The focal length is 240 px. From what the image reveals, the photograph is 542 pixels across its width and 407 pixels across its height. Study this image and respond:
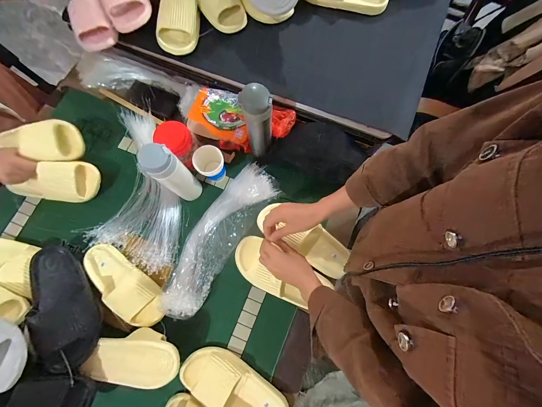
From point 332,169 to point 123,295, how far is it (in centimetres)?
61.2

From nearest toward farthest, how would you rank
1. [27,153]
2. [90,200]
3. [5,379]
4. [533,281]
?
[533,281]
[5,379]
[27,153]
[90,200]

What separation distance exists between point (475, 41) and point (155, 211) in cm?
129.7

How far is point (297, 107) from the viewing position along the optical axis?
62.8cm

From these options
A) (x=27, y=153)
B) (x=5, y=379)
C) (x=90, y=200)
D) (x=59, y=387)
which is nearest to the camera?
(x=5, y=379)

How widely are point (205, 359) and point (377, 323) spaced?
0.420 m

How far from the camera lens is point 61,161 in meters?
0.613

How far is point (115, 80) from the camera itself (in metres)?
0.758

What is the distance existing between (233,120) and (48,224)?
0.581 meters

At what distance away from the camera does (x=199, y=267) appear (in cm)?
60.1

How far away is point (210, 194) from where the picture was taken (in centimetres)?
70.2

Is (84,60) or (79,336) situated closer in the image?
(79,336)

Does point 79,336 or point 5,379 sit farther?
point 79,336

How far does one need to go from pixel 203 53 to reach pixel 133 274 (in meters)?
0.609

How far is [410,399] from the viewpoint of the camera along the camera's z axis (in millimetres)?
240

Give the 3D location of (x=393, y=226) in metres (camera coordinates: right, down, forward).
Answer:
(0.181, 0.035, 0.357)

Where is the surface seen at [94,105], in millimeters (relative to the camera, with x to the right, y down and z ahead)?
(-550, -306, 751)

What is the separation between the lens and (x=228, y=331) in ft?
1.955

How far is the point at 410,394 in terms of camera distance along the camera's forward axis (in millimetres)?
247

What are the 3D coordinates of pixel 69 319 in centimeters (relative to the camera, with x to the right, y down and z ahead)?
(-43.8, 25.2, 52.4)

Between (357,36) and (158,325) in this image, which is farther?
(357,36)

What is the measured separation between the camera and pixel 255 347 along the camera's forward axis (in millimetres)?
584

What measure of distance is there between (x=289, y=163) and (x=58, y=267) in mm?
627
